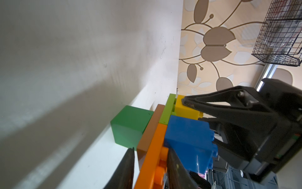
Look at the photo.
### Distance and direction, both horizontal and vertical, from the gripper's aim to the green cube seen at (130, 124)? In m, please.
Left: 0.021 m / up: 0.013 m.

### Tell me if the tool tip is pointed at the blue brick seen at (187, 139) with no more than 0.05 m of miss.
Yep.

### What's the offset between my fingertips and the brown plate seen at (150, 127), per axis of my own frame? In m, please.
Left: 0.000 m / up: 0.014 m / forward: 0.016 m.

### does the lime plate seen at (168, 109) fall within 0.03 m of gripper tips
Nope.

